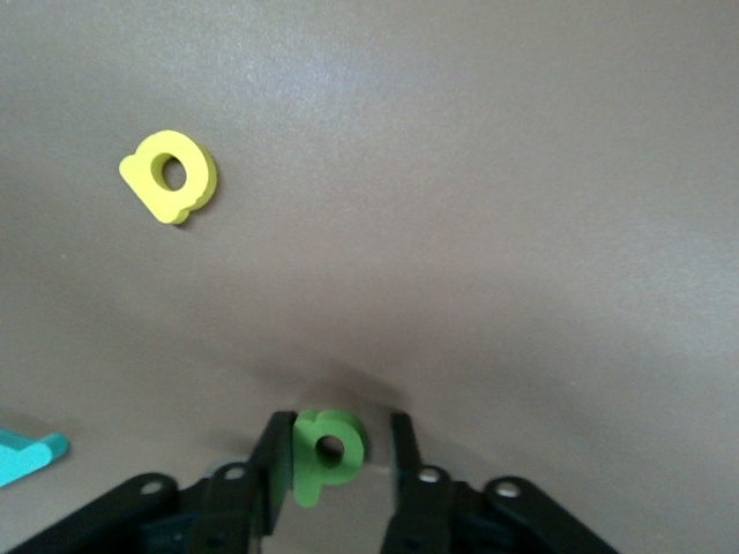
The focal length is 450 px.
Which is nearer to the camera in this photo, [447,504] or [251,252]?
[447,504]

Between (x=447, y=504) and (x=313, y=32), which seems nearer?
(x=447, y=504)

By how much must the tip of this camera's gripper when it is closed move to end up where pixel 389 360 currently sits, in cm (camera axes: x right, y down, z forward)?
(1.7, -3.2, -1.2)

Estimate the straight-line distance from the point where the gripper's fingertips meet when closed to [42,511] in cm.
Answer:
11.5

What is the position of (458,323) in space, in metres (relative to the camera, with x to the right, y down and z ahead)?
(0.029, 0.015, 0.150)

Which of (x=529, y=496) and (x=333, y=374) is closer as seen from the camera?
(x=529, y=496)

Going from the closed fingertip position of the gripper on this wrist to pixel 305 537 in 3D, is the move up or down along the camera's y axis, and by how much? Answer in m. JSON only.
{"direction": "down", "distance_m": 0.035}

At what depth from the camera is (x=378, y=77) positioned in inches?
5.49

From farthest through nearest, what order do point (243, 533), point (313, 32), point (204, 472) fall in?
point (204, 472) → point (313, 32) → point (243, 533)

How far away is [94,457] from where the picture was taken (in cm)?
16.1

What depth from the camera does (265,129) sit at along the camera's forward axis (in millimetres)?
143

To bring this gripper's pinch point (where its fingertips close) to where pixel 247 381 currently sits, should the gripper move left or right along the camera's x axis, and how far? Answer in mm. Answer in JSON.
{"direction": "left", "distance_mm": 32}

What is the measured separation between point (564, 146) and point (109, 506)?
15.9 centimetres

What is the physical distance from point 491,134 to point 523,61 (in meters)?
0.024

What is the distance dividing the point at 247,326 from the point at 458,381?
0.244 ft

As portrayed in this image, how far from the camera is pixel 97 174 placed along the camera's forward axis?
0.146 metres

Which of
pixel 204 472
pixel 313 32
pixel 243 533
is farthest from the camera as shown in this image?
pixel 204 472

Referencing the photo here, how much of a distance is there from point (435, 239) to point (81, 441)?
14.6cm

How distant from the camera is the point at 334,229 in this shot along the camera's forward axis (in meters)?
0.146

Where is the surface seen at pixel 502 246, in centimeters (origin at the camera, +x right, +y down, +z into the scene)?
(4.3, -1.1, 14.6)

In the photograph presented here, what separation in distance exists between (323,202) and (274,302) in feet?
0.123

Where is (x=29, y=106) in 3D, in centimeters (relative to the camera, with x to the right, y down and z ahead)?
(-11.1, -5.6, 14.4)

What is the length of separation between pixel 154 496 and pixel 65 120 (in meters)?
0.120

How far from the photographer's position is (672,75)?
13.7cm

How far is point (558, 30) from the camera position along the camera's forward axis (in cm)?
13.6

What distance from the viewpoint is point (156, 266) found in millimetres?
150

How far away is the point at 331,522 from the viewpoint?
0.161 metres
